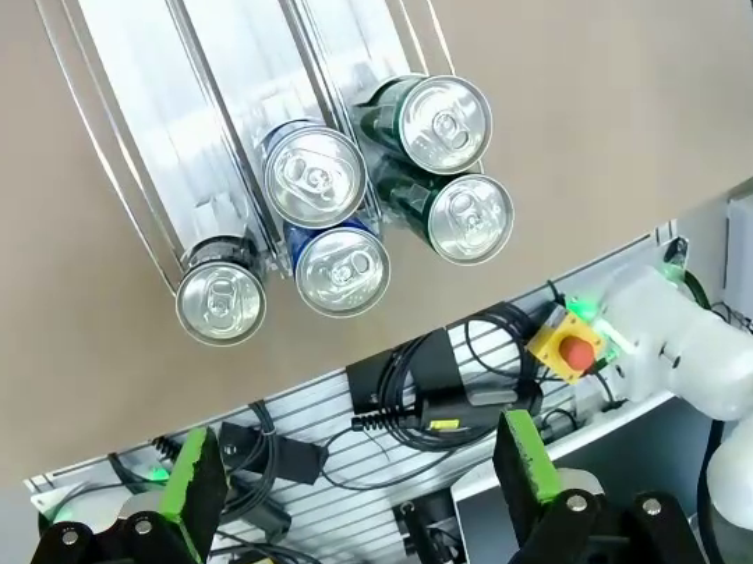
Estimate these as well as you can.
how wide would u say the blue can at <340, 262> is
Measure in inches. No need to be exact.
~2 in.

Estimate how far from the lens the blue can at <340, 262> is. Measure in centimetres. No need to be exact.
~26 cm.

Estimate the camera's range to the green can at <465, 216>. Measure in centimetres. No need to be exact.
~26 cm.

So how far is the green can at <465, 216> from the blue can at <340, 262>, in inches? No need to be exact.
~3 in.

